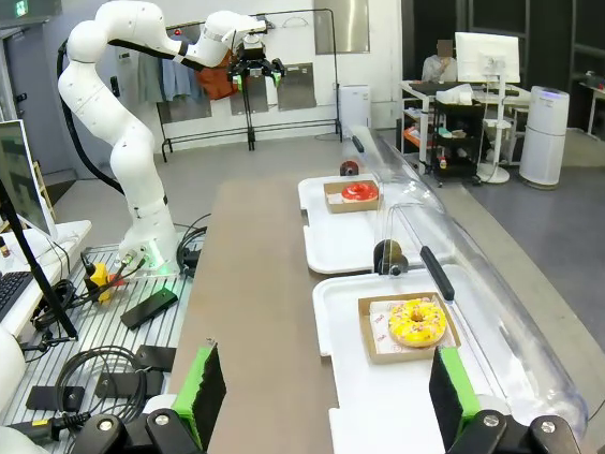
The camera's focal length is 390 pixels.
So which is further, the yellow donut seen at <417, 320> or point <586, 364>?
Point <586, 364>

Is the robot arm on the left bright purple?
No, it's white.

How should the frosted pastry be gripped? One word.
Gently

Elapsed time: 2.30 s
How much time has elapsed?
The elapsed time is 2.30 s.

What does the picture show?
A robot workspace with a white robot arm, green-and-black gripper fingers, and donuts in small boxes on white trays.

